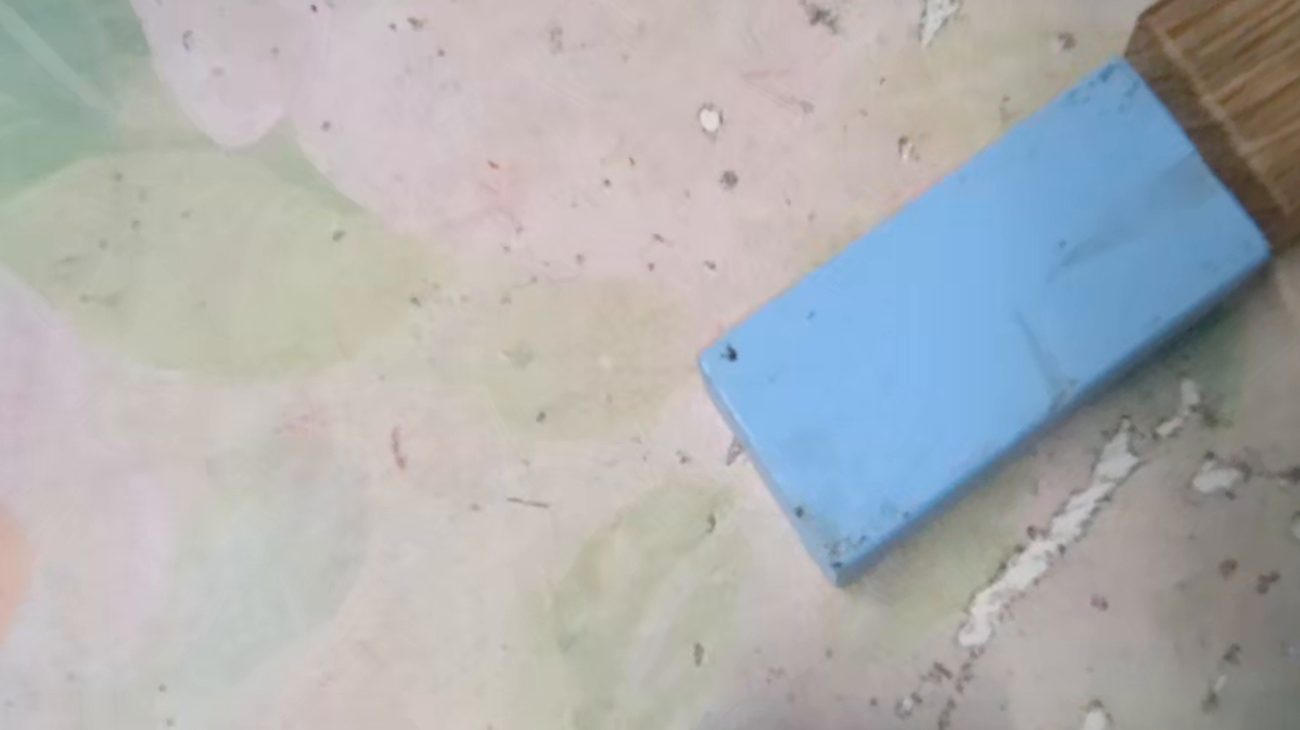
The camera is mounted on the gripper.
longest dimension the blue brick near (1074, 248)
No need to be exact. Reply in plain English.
I make the blue brick near (1074, 248) about 60 millimeters.
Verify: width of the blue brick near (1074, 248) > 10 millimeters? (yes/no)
yes
